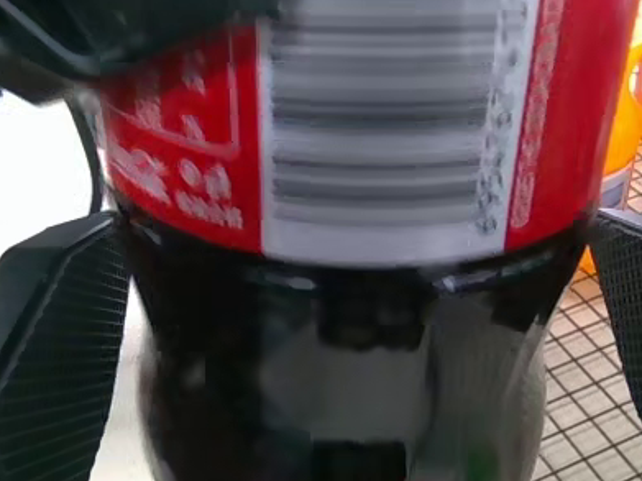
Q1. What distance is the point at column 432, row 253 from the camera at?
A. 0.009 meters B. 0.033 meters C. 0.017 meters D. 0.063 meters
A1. D.

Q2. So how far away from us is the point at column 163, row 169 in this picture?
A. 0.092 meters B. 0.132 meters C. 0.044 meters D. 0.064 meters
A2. D.

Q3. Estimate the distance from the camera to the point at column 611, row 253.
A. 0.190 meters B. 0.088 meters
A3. B.

